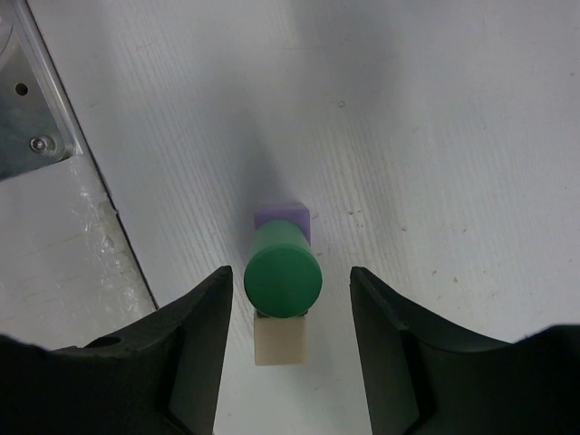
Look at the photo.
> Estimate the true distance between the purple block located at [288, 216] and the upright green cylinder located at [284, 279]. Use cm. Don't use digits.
seven centimetres
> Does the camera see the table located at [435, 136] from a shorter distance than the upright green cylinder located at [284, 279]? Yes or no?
no
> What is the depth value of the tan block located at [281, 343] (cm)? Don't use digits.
twenty centimetres
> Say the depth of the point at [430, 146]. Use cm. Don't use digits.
twenty-two centimetres
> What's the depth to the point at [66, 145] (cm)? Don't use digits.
nineteen centimetres
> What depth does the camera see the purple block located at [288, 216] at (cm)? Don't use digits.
nineteen centimetres
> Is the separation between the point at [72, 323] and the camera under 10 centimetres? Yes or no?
no
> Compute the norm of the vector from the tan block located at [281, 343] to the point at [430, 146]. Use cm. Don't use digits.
fifteen centimetres
